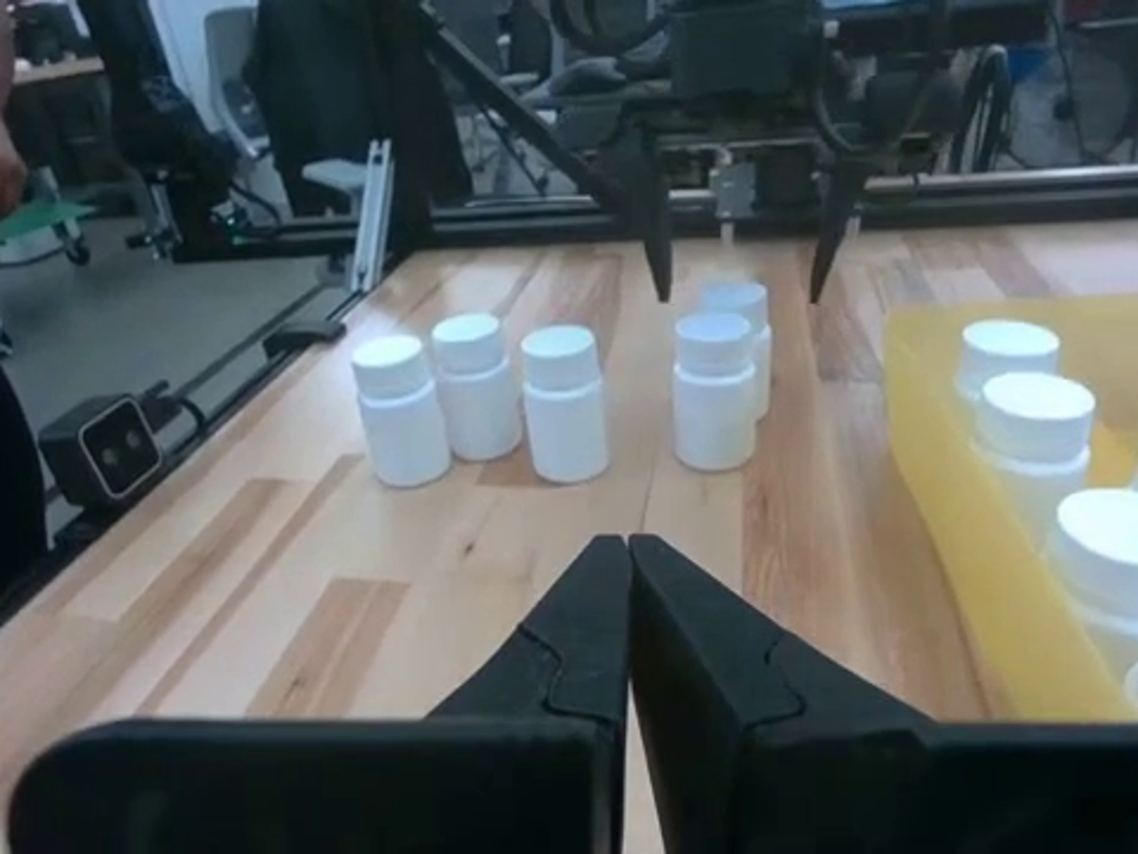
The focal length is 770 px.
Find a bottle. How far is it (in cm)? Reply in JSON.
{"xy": [394, 383], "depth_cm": 37.1}
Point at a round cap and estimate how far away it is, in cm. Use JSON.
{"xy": [558, 347], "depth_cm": 35.9}
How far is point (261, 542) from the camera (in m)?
0.372
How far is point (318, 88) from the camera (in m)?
1.779
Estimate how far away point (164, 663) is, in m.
0.307
